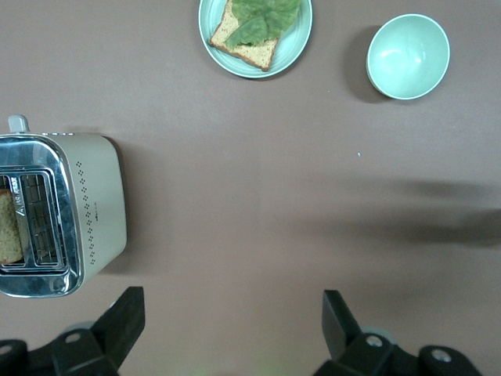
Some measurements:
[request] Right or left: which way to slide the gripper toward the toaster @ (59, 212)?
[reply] Should be left.
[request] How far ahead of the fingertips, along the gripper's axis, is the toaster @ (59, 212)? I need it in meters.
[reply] 0.279 meters forward.
